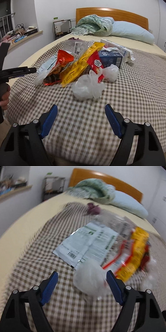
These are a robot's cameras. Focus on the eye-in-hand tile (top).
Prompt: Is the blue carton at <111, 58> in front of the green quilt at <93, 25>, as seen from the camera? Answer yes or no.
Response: yes

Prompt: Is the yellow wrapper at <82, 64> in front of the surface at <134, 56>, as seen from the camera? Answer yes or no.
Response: yes

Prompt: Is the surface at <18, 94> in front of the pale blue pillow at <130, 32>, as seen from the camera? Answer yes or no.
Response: yes

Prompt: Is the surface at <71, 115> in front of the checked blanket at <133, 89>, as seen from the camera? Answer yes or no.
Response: yes

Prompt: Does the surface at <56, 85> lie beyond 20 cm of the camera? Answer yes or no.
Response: yes

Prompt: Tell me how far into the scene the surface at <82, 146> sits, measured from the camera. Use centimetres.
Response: It's roughly 13.5 cm from the lens.

